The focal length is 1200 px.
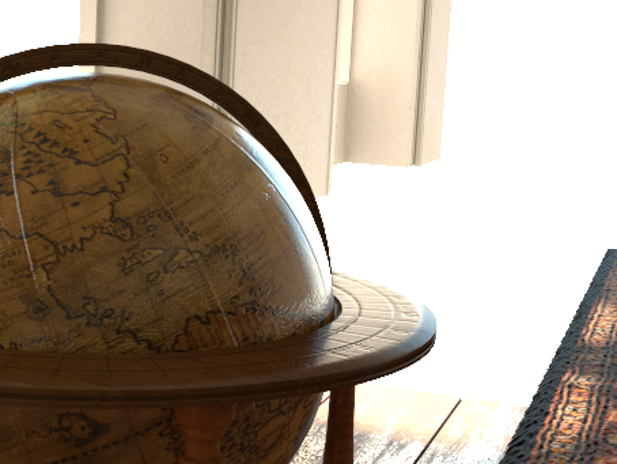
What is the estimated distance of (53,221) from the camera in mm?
1816

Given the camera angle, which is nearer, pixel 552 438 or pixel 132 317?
pixel 132 317

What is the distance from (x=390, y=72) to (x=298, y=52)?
566 centimetres

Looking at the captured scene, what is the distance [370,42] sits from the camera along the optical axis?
17175 millimetres

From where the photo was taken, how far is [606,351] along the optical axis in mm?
6311

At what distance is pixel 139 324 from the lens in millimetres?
1807

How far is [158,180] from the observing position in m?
1.89

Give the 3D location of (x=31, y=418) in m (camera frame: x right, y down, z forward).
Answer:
(-0.42, 0.28, 1.80)

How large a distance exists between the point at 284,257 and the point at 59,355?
0.43 m

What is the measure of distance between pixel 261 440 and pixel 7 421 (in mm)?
421

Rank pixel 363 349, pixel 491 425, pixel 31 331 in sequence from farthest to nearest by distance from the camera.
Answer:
pixel 491 425 → pixel 363 349 → pixel 31 331

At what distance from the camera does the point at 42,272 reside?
5.88 ft

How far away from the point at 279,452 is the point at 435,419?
3.02 m

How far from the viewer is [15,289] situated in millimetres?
1788

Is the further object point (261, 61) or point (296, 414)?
point (261, 61)

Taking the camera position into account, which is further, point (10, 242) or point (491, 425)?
point (491, 425)

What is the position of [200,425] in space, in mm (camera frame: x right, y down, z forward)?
(-154, 274, 1712)

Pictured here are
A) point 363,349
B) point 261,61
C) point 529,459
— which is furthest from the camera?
point 261,61

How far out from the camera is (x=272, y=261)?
1966 mm

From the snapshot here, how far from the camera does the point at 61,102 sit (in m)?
1.98

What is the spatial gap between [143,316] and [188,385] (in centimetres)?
20

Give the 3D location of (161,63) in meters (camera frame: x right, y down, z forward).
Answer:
(-0.27, -0.31, 2.21)

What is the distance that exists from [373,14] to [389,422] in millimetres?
12807
